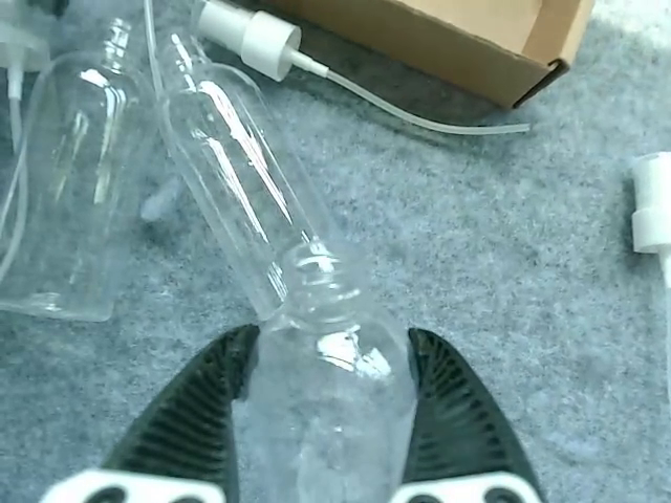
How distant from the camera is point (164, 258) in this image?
0.193m

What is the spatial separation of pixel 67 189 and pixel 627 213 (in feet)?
0.791

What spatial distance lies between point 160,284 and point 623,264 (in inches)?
7.88

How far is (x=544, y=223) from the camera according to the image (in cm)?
21.1

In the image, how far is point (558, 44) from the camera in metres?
0.180

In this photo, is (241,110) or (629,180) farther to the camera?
(629,180)

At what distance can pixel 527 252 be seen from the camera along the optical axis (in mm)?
209

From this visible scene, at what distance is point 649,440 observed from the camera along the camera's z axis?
0.205 meters

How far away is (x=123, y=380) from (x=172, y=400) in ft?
0.358

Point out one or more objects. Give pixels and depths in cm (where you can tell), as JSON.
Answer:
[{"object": "bottle", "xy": [325, 403]}, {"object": "box", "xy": [452, 46], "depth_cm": 18.5}]

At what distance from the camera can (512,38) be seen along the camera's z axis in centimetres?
21.8

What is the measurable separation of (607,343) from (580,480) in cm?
5.9

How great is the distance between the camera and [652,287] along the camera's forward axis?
21.3 centimetres

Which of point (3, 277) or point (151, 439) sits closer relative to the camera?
point (151, 439)

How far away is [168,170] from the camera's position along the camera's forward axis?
0.197 metres

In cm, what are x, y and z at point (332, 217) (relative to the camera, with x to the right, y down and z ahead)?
(-0.6, -1.5, 20.2)

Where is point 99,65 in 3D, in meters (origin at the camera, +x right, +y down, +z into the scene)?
(-0.091, -0.068, 0.173)

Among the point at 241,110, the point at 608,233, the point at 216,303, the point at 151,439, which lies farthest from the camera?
the point at 608,233
